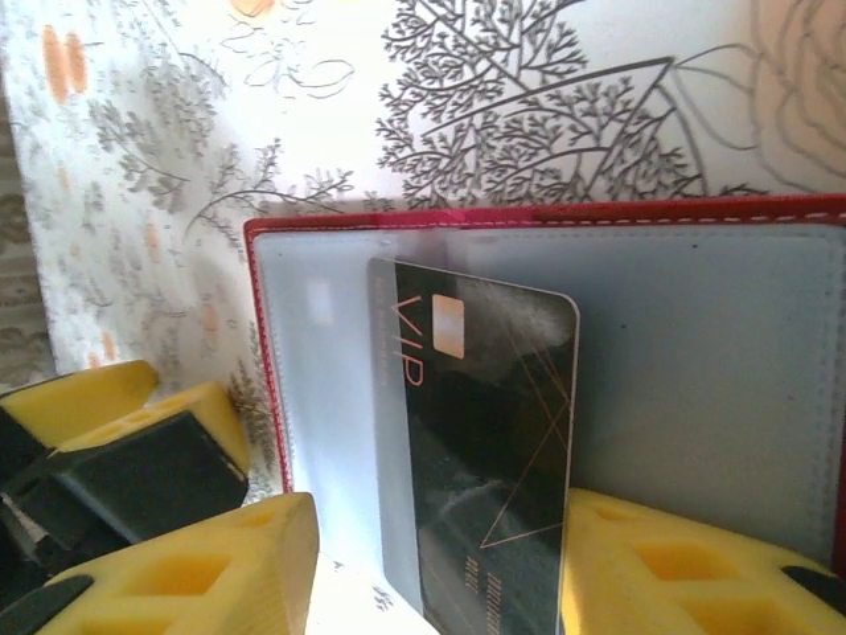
Input: Which one's closer to the fingers, the wallet near column 714, row 344 or the black VIP card near column 489, row 423?
Output: The black VIP card
